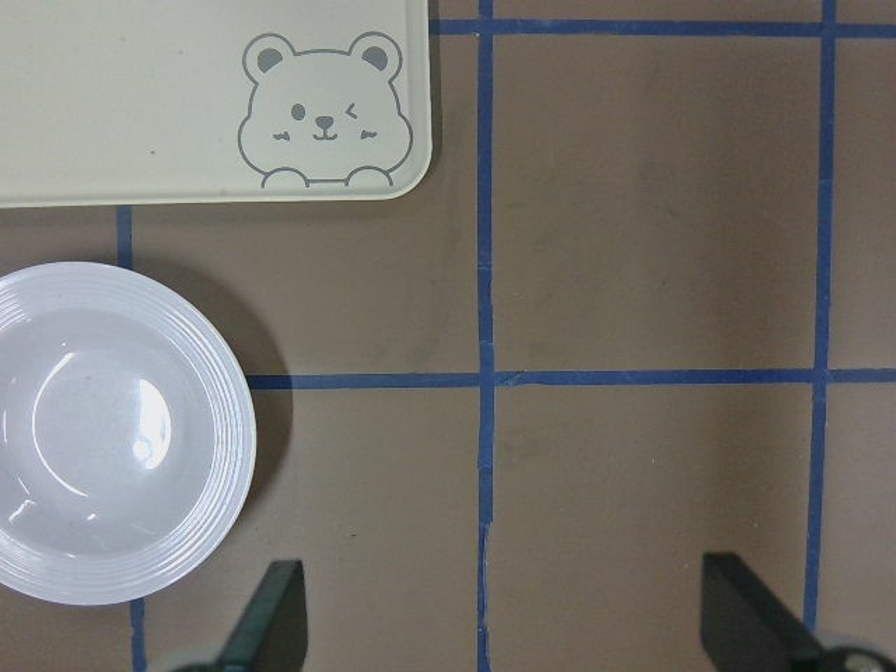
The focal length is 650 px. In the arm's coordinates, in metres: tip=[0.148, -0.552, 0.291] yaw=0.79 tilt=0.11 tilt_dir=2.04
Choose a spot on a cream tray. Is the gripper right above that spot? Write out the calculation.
Cream tray: at (140, 100)
Where the gripper would land: (455, 415)
Error right in the image ≈ -0.205 m
Error up in the image ≈ 0.219 m
Image right, in the arm's axes = (cos(yaw), sin(yaw)) = (cos(0.79), sin(0.79)) = (0.704, 0.710)
Image up, in the arm's axes = (-sin(yaw), cos(yaw)) = (-0.710, 0.704)
Move = error right × image right + error up × image up = -0.205 × (0.704, 0.710) + 0.219 × (-0.710, 0.704) = (-0.300, 0.009) m
New position = tip + move = (0.148, -0.552) + (-0.300, 0.009) = (-0.152, -0.543) m
Distance to move = √((-0.300)² + 0.009²) = 0.300 m
Lined up (within 0.02 m)? 0.300 ≥ 0.02, so no
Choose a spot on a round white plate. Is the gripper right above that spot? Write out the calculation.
Round white plate: at (112, 433)
Where the gripper would land: (455, 415)
Error right in the image ≈ -0.236 m
Error up in the image ≈ -0.005 m
Image right, in the arm's axes = (cos(yaw), sin(yaw)) = (cos(0.79), sin(0.79)) = (0.704, 0.710)
Image up, in the arm's axes = (-sin(yaw), cos(yaw)) = (-0.710, 0.704)
Move = error right × image right + error up × image up = -0.236 × (0.704, 0.710) + (-0.005) × (-0.710, 0.704) = (-0.163, -0.171) m
New position = tip + move = (0.148, -0.552) + (-0.163, -0.171) = (-0.015, -0.723) m
Distance to move = √((-0.163)² + (-0.171)²) = 0.236 m
Lined up (within 0.02 m)? 0.236 ≥ 0.02, so no
